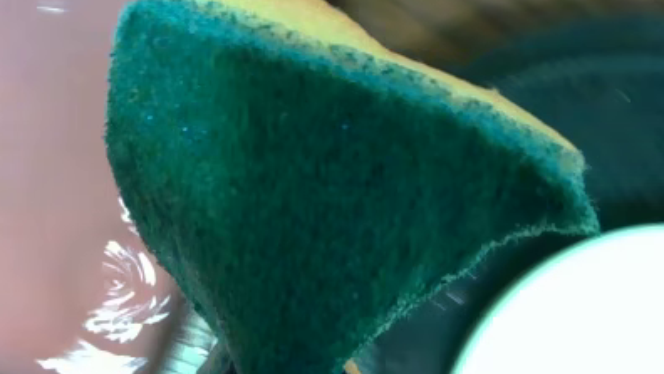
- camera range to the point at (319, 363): 74 millimeters.
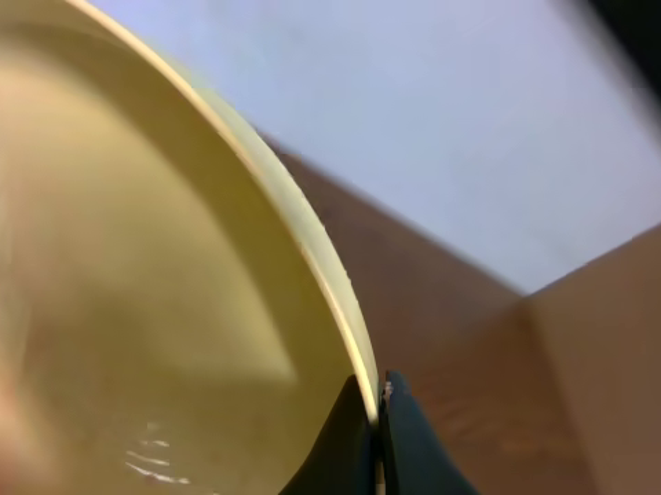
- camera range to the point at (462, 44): 519 millimeters.
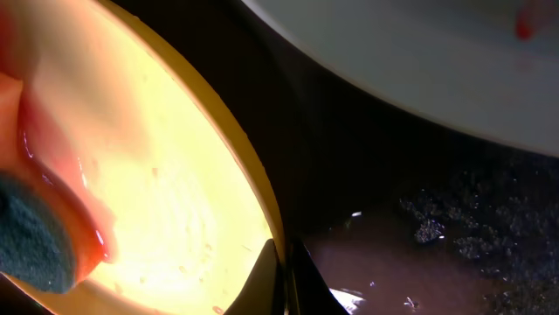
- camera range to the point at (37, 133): 119 millimeters.
